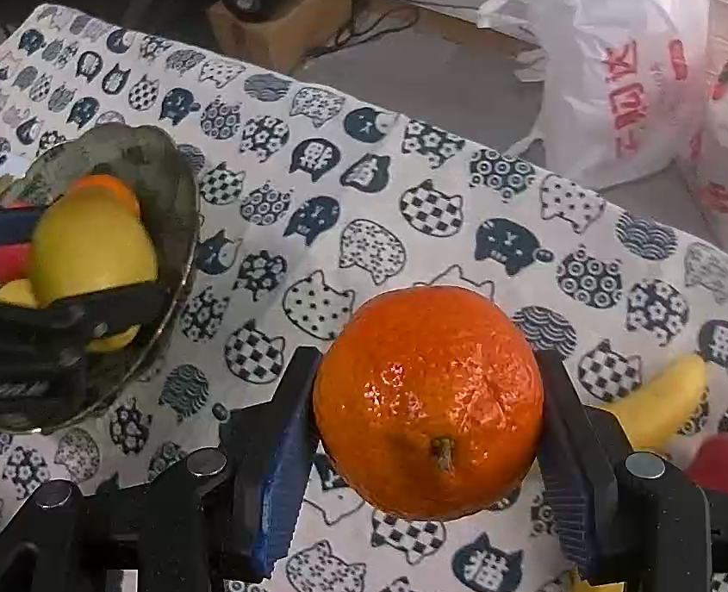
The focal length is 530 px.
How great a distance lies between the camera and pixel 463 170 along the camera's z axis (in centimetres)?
33.1

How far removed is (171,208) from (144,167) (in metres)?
0.061

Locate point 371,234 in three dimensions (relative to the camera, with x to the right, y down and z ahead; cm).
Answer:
(0.5, -3.7, 32.2)

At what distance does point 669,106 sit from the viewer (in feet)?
2.000

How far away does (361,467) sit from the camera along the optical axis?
9.5cm

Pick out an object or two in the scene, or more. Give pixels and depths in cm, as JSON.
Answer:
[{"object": "orange", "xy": [430, 401], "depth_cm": 9.0}]

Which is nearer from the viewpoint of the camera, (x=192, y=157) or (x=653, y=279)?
(x=653, y=279)

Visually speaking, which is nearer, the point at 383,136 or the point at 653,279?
the point at 653,279

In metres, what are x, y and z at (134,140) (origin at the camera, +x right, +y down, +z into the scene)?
(-0.195, -0.124, 0.402)

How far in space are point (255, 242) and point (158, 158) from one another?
0.446 ft

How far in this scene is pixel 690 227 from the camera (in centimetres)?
68.3

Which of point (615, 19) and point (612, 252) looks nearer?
point (612, 252)

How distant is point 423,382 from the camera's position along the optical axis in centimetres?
9.2

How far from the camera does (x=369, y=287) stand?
31.3 centimetres

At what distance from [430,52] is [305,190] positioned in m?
0.672

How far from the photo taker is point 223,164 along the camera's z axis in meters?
0.393

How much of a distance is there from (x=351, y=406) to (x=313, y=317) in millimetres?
215

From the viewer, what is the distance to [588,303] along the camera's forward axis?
0.974 feet
